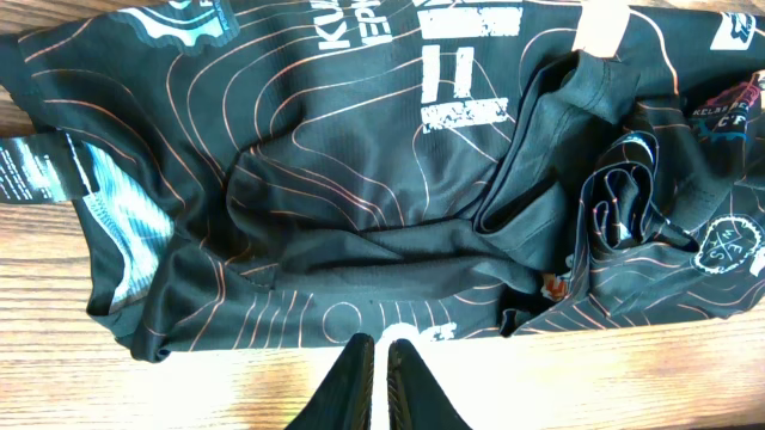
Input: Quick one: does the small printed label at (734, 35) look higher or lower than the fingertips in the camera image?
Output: higher
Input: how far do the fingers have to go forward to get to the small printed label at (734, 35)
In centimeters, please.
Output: 14.7 cm
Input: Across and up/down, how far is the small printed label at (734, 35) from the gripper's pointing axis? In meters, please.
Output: right by 0.179 m, then up by 0.069 m
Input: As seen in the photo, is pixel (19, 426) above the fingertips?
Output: no
